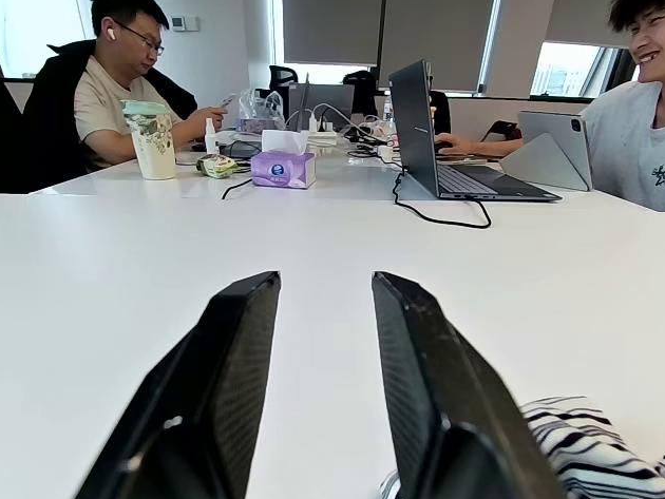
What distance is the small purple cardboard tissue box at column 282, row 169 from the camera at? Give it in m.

0.682

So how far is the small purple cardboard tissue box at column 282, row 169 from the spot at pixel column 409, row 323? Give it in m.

0.654

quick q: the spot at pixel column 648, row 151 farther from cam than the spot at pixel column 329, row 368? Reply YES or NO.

YES

